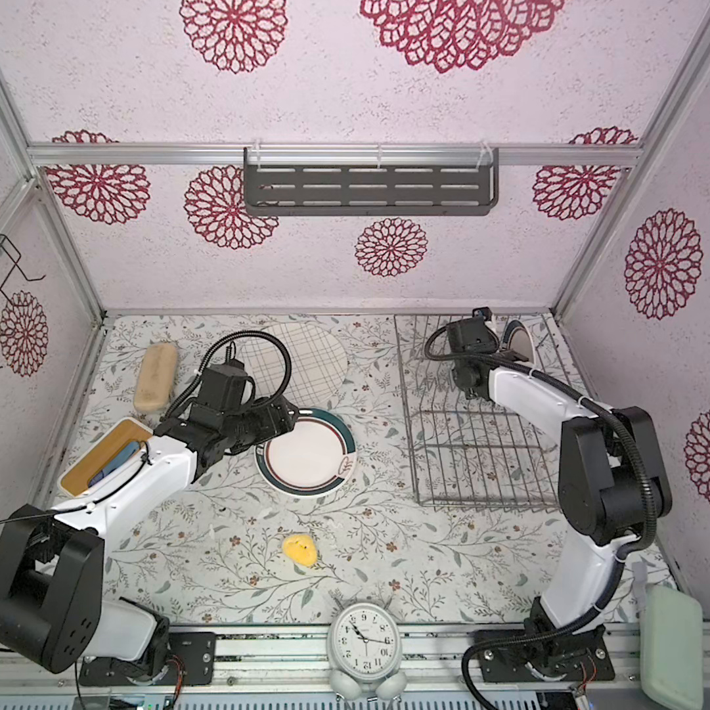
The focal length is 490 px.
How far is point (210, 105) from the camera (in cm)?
88.6
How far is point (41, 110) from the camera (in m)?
0.884
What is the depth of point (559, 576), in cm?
63.0
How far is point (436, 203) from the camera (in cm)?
95.6
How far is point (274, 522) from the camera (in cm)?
90.2
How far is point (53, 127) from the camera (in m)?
0.911
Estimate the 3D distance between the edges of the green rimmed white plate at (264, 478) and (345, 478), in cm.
15.5
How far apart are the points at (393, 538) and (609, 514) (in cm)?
43.3
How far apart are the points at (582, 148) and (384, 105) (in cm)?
40.3
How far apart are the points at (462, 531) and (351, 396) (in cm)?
35.4
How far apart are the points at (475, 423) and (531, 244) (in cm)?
45.4
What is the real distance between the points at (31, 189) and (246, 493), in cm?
71.6
